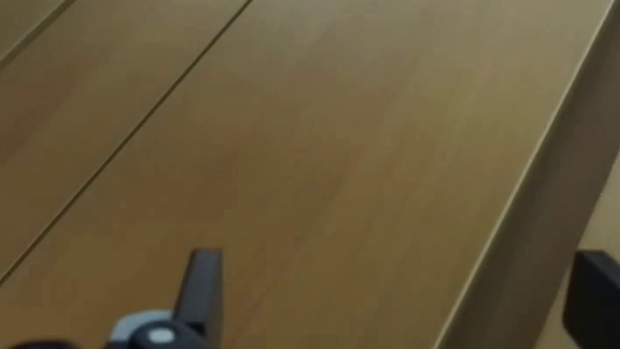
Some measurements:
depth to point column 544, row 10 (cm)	28.3
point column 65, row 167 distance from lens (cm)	35.3
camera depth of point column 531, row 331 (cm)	19.3
